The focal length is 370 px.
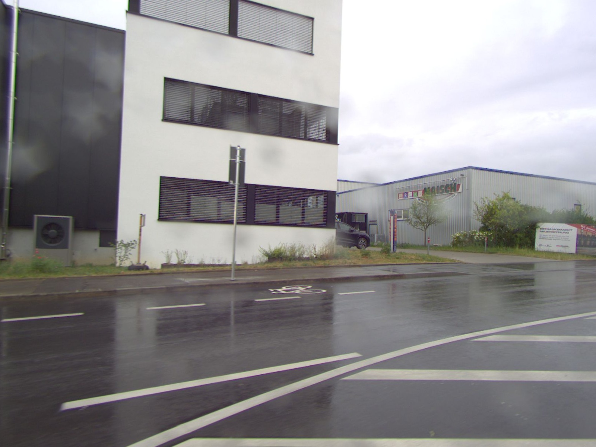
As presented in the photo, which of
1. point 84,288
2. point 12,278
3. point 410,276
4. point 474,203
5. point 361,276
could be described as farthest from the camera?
point 474,203

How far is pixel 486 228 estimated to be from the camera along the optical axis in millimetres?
25190

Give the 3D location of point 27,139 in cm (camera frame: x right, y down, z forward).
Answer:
(-952, -282, 1242)

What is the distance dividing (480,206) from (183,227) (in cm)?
1946

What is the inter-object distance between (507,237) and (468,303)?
578cm

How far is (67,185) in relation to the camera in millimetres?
12973

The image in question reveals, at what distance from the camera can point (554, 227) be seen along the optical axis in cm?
2402

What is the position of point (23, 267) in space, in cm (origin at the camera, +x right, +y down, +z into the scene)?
(-715, 110, 918)

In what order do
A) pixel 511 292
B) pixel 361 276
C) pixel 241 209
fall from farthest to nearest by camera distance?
pixel 511 292, pixel 241 209, pixel 361 276

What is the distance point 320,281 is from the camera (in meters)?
9.60

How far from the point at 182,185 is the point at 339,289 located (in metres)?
8.68

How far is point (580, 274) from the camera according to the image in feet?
76.3

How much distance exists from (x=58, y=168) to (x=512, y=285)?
83.6 feet

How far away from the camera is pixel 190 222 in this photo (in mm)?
14262

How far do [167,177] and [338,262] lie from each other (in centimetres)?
725

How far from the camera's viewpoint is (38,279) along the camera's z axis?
26.0ft

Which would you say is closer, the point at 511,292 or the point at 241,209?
the point at 241,209

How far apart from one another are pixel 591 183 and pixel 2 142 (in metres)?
42.6

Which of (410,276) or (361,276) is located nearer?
(361,276)

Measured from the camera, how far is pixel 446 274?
11.9 m

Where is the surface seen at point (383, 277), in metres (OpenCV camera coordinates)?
(2.46, 1.50, 10.71)

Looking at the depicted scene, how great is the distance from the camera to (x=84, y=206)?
13182 mm

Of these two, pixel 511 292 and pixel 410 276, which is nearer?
pixel 410 276
